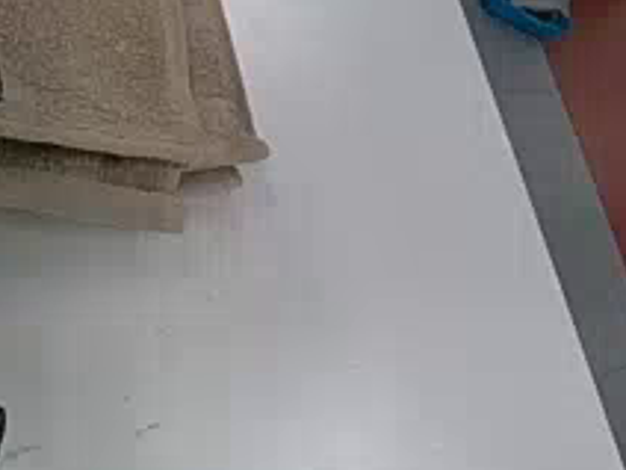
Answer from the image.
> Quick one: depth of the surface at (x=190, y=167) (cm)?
Approximately 27.0 centimetres.
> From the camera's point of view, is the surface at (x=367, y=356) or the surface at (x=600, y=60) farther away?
It would be the surface at (x=600, y=60).
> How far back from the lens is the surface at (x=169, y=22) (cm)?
The camera is 28.5 centimetres from the surface at (x=169, y=22).
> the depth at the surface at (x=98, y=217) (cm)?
I'd say 24.3 centimetres.
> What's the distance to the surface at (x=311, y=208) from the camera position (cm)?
That's 31.7 centimetres.
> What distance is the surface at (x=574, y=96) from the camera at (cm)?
Approximately 211.6 centimetres.
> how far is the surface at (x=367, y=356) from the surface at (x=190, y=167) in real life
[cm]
12.2 centimetres
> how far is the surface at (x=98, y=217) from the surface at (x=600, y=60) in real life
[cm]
Around 237.7 centimetres, point to point.
